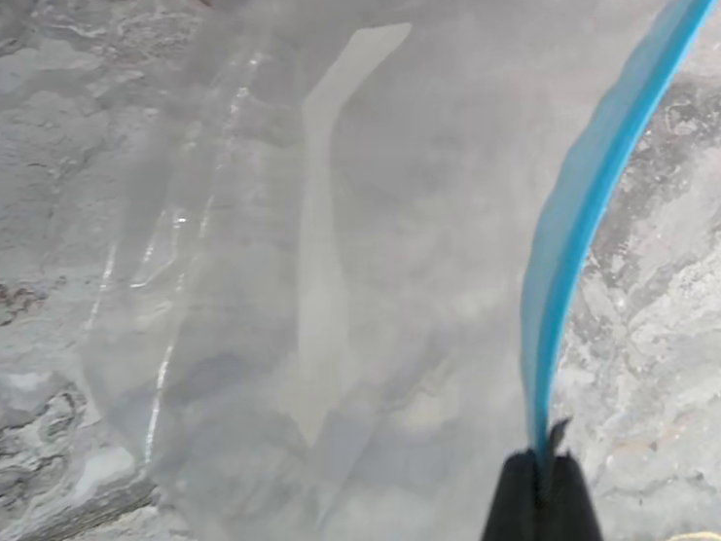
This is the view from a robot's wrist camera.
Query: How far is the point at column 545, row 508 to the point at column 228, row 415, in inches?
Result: Roughly 12 inches.
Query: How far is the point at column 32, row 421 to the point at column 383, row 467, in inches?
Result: Roughly 7 inches.
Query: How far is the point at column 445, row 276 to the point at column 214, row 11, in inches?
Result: Roughly 8 inches.
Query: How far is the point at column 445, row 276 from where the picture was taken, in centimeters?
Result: 34 centimeters, roughly.
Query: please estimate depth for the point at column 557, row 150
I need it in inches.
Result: It's 12 inches away.
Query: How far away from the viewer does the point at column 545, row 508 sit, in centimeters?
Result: About 9 centimeters.
